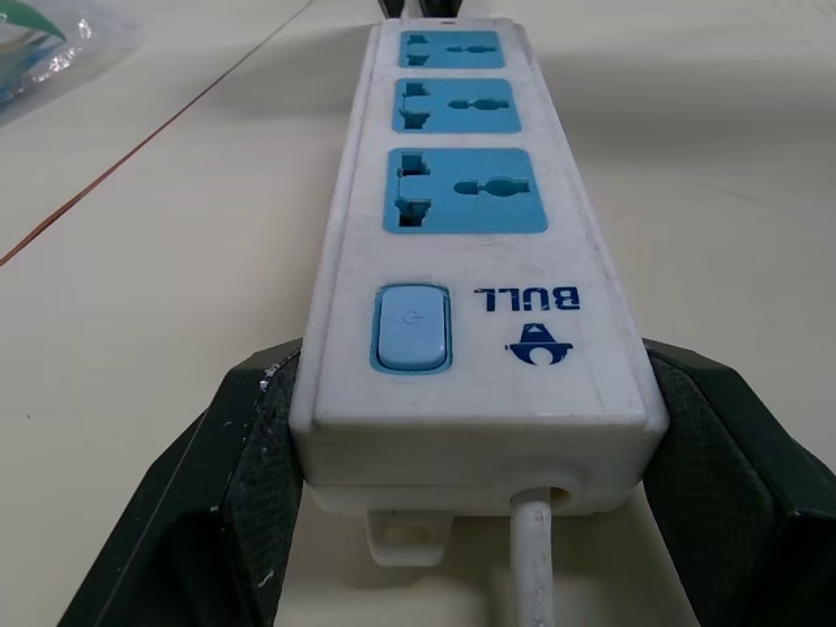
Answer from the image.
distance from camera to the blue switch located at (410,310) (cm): 8.4
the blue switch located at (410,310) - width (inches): 0.4
